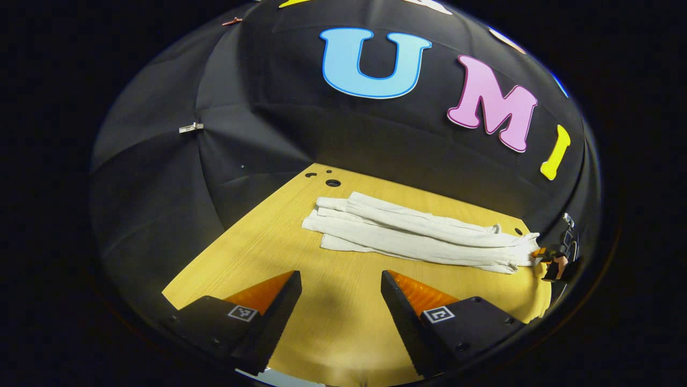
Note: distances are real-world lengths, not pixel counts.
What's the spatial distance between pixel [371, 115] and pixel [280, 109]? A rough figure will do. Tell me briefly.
My estimate is 325 mm.
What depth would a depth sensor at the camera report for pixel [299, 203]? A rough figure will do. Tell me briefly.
That's 448 mm.
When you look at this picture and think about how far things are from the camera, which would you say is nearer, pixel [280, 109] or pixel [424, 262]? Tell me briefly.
Pixel [424, 262] is closer.
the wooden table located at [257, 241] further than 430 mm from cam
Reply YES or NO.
NO
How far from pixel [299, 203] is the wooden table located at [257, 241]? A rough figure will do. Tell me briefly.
It's about 173 mm.
